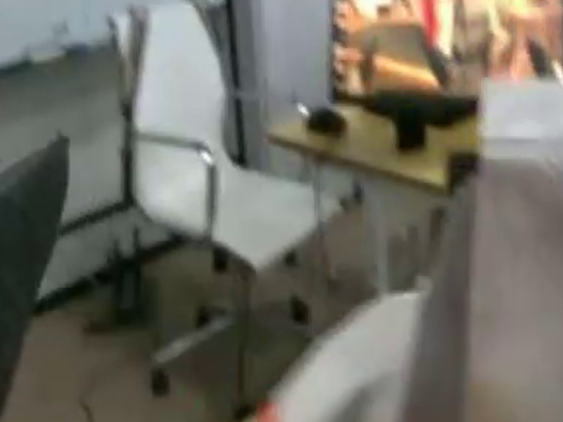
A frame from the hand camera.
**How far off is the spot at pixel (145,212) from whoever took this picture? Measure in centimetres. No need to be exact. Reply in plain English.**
The range from the camera to the spot at pixel (145,212) is 228 centimetres.

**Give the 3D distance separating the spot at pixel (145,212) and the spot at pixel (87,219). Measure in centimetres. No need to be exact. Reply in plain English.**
The real-world distance between the spot at pixel (145,212) and the spot at pixel (87,219) is approximately 84 centimetres.

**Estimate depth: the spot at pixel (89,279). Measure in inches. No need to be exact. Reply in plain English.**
The distance from the camera to the spot at pixel (89,279) is 124 inches.

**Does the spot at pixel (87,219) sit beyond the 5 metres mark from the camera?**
no

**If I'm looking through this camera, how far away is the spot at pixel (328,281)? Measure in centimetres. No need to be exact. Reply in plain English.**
The distance from the camera to the spot at pixel (328,281) is 301 centimetres.

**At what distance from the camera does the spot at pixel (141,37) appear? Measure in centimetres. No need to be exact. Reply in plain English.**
The distance from the camera to the spot at pixel (141,37) is 238 centimetres.

